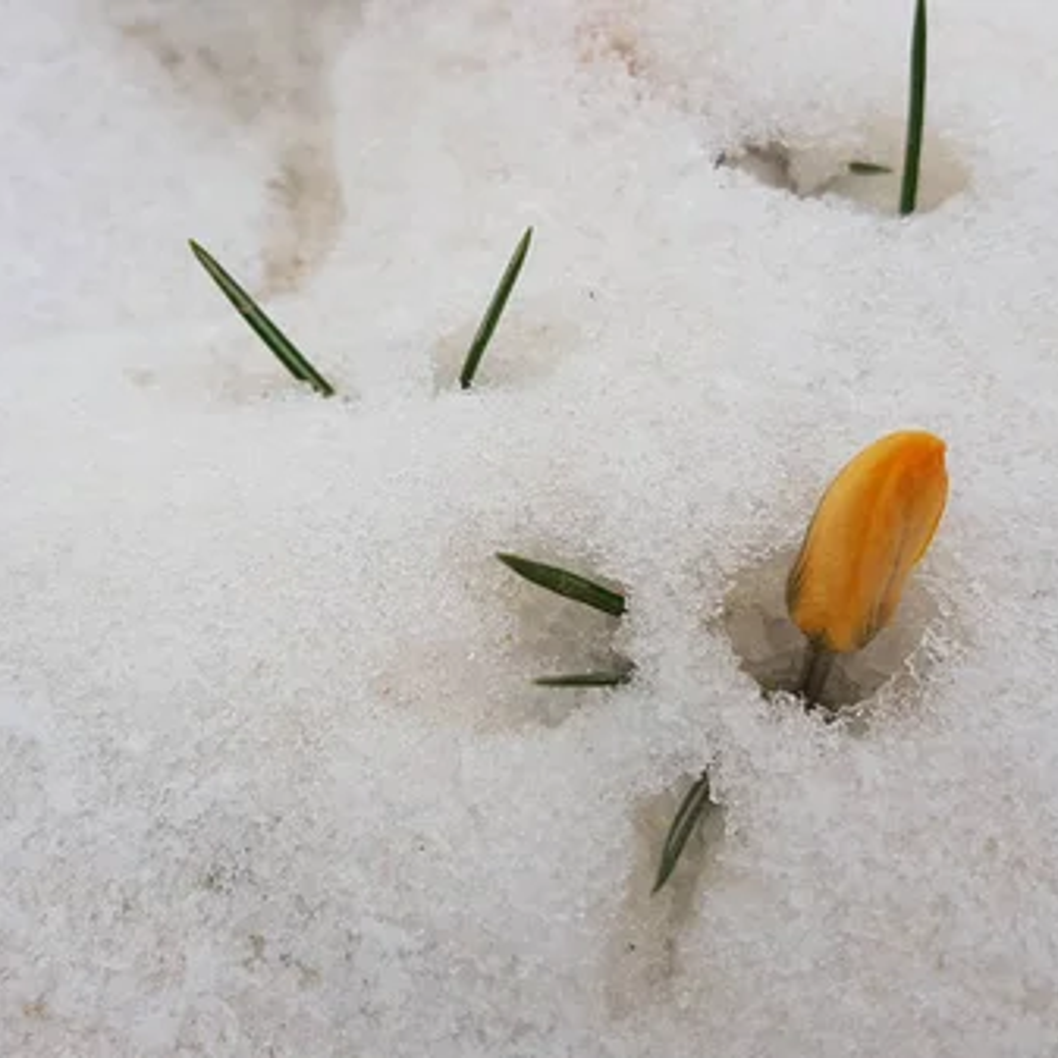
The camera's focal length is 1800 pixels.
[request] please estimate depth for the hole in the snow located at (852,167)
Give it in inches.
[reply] 11.9 in
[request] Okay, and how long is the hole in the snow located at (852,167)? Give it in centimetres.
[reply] 4.4 cm
